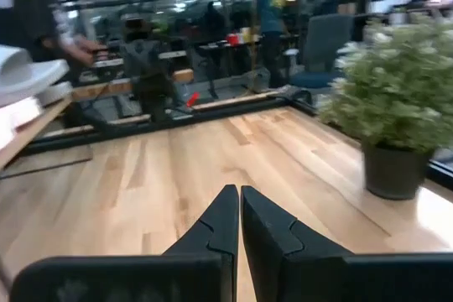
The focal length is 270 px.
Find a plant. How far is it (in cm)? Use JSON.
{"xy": [393, 100], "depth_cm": 27.0}
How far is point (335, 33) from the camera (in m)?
2.904
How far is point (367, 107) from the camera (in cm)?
28.0
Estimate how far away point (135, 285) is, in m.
0.035
